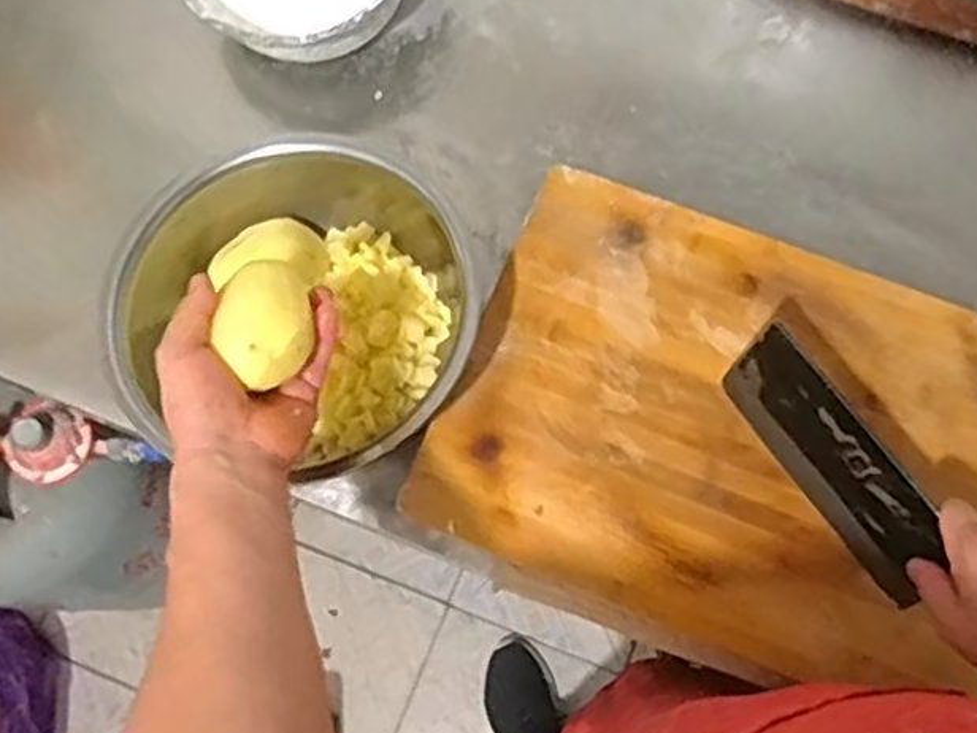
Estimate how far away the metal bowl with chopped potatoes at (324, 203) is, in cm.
67.5
